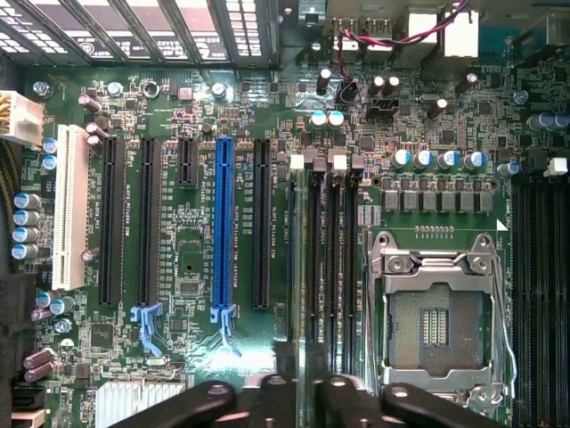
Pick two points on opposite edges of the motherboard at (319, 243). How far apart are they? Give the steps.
True span ≈ 26.8 cm
Opposite edges: (20, 245), (512, 243)
Span in pixels = √((512 - 20)² + (245 - 243)²) = 492 px
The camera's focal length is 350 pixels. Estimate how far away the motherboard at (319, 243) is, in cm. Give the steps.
Depth = focal length × true span / span in pixels = 350 × 26.8 / 492 = 19.1 cm
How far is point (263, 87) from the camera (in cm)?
19.7
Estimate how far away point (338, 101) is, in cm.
19.4
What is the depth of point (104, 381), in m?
0.190
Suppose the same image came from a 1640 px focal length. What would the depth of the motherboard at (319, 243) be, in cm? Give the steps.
Depth = focal length × true span / span in pixels = 1640 × 26.8 / 492 = 89.3 cm
